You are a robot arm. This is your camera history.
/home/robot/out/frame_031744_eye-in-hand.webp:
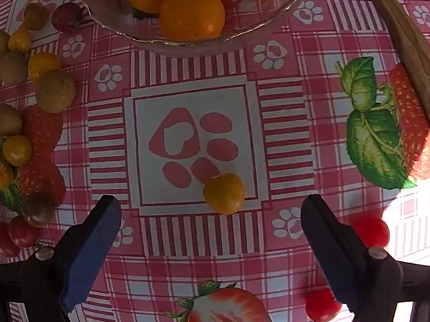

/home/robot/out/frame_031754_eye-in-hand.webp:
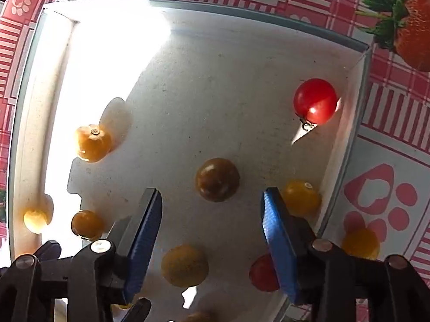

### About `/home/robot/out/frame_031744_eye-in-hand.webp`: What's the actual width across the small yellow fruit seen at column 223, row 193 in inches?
0.8

